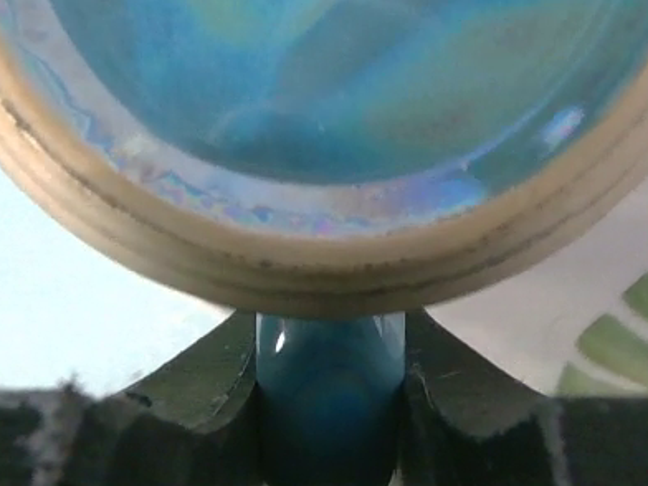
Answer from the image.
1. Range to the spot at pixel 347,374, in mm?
around 94 mm
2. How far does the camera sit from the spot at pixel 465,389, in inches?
around 3.2 in
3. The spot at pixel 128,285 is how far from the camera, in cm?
around 19.8 cm
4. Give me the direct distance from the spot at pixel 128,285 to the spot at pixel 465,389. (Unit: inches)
around 5.5 in
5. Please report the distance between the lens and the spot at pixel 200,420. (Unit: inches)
around 2.7 in
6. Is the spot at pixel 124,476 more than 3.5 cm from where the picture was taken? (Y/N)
Y
